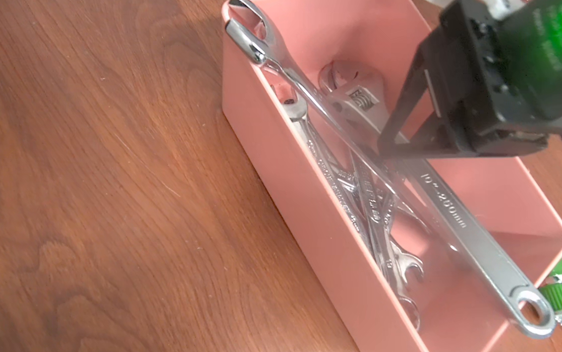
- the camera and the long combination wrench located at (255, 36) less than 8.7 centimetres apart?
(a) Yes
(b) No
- b
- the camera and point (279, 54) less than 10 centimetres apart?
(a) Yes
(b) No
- b
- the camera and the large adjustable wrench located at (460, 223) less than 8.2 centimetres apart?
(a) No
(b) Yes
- a
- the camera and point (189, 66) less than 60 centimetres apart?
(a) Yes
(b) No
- a
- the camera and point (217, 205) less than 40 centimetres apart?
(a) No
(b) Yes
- b
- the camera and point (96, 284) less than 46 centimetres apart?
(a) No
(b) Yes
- b
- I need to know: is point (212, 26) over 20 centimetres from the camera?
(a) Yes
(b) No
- a
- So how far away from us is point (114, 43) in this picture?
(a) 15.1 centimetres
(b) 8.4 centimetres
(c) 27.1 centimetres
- c
